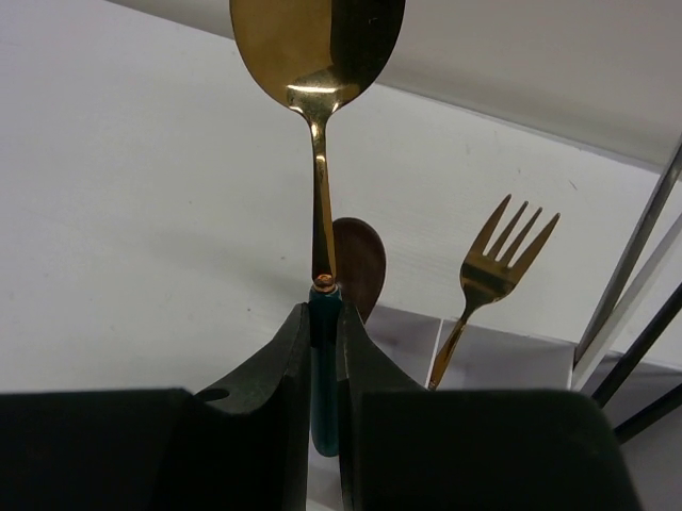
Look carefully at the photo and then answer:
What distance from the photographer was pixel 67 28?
12.77 inches

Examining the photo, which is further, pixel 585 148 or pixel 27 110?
pixel 585 148

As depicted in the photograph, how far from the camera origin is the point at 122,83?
0.315 meters

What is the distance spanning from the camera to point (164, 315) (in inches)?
10.55

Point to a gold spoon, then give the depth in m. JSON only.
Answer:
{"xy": [315, 43], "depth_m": 0.109}

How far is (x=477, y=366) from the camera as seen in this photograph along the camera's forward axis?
25.7cm

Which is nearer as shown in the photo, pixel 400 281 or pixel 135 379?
pixel 135 379

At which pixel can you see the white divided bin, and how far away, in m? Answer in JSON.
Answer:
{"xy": [501, 357], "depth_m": 0.216}

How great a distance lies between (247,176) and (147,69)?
120mm

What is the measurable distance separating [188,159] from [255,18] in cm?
21.6

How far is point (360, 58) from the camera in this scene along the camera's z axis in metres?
0.111

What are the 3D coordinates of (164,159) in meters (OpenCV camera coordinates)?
(-0.128, -0.071, 0.300)

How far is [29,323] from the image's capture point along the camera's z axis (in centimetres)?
25.8

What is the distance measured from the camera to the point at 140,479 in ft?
0.097

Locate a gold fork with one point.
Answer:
[501,262]

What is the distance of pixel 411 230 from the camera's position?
30.5 cm

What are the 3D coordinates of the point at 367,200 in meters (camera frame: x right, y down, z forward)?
(0.017, -0.042, 0.308)

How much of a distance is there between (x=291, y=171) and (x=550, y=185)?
0.202m

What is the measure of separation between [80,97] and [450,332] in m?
0.309

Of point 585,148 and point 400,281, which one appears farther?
point 585,148

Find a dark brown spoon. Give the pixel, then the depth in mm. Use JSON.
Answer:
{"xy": [359, 266], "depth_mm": 189}
